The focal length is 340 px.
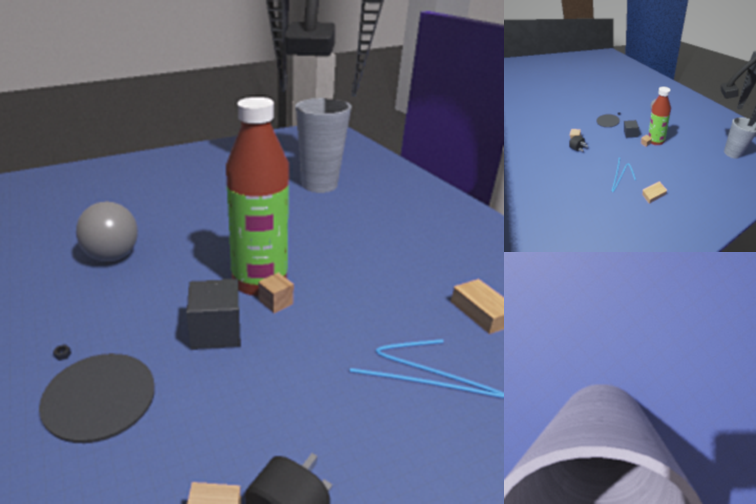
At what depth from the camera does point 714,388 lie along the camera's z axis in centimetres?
20.7

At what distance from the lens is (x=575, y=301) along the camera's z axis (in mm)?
190

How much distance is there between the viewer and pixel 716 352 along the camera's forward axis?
202 millimetres

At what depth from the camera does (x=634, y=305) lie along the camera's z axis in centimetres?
19.3

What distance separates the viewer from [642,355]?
20.0cm

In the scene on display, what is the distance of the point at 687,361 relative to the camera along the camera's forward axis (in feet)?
0.663

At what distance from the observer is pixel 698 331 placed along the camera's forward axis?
0.651ft

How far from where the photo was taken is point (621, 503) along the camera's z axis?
16.5 centimetres

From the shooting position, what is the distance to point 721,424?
0.697ft
